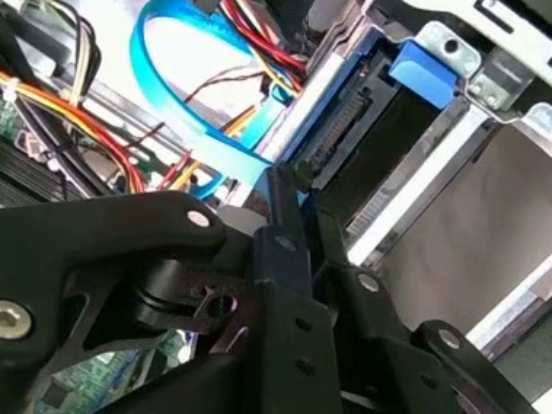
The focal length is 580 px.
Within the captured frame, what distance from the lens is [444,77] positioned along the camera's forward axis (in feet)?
0.482

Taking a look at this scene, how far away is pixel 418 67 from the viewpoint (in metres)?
0.145

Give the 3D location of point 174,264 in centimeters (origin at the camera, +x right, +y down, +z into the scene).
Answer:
(-1.9, 1.1, 10.4)

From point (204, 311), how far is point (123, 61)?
23.5 cm

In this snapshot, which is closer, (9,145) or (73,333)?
(73,333)

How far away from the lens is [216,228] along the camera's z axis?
11.1 cm

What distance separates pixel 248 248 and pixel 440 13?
0.076 meters

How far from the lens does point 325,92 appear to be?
0.541 ft

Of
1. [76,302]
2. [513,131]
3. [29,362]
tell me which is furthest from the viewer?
[513,131]

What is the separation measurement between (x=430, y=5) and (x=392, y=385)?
0.087 metres

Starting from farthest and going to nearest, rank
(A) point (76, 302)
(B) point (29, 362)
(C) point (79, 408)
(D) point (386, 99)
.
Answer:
(C) point (79, 408) → (D) point (386, 99) → (A) point (76, 302) → (B) point (29, 362)

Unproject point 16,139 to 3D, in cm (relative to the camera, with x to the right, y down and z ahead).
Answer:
(-14.2, -3.7, 31.0)

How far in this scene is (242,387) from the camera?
0.082 meters

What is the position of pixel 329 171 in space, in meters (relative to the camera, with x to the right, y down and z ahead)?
(0.015, -0.010, 0.168)

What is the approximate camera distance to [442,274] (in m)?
0.261

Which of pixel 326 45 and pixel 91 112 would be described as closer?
pixel 326 45

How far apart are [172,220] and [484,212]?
0.186m

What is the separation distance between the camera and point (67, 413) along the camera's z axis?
1.284 ft

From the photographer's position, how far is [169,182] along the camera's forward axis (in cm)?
26.1

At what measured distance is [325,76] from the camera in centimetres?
16.4

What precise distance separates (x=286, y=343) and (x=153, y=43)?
10.06 inches

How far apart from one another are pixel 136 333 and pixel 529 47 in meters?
0.107

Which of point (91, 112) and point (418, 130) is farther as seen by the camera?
point (91, 112)
